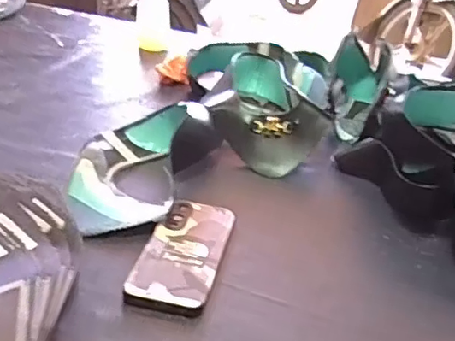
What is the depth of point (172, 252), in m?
0.574
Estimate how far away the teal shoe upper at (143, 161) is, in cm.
67.6
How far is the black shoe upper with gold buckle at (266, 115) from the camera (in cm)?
82.6
